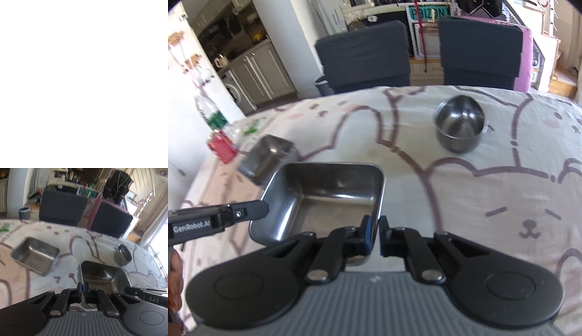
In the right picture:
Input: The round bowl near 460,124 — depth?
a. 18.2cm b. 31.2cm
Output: b. 31.2cm
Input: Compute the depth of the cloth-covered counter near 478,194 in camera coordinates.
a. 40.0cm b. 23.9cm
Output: b. 23.9cm
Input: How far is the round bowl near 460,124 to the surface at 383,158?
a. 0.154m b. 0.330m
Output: a. 0.154m
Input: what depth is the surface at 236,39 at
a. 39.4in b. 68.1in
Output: b. 68.1in
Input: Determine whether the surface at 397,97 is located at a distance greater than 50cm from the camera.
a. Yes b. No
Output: b. No
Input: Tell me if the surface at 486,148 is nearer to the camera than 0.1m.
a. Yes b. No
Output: b. No
